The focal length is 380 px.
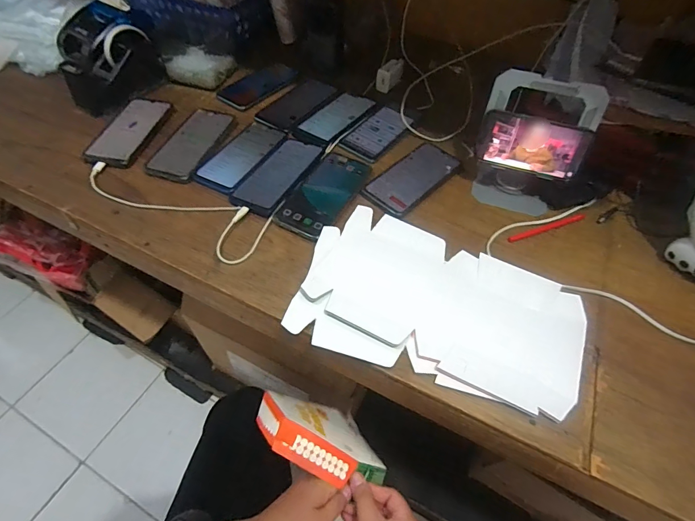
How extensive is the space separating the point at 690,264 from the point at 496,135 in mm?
302

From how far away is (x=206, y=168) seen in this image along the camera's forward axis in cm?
59.8

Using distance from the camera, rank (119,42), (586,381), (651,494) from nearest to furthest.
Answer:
1. (651,494)
2. (586,381)
3. (119,42)

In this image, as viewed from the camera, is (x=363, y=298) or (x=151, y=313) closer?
(x=363, y=298)

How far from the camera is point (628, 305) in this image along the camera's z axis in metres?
0.480

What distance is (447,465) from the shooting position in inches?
35.43

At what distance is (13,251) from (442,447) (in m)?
1.175

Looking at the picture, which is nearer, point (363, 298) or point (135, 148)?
point (363, 298)

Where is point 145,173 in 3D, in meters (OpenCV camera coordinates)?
(-0.317, -0.137, 0.602)

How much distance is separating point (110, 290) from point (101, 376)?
38.6cm

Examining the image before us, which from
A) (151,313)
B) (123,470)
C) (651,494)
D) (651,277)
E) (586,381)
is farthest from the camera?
(123,470)

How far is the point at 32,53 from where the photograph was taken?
0.754 m

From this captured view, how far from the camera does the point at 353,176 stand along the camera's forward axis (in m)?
0.600

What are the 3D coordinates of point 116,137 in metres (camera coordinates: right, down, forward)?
(-0.378, -0.201, 0.626)

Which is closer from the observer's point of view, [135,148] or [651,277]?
[651,277]

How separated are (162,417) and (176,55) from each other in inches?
37.73

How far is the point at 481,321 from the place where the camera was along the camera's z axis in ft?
1.484

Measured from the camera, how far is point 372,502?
1.344 feet

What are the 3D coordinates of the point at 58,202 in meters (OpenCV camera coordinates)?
(-0.413, -0.083, 0.549)

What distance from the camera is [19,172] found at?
0.607 metres

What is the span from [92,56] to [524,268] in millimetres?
845

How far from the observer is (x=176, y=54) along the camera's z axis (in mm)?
759

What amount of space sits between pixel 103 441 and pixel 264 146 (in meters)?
0.996
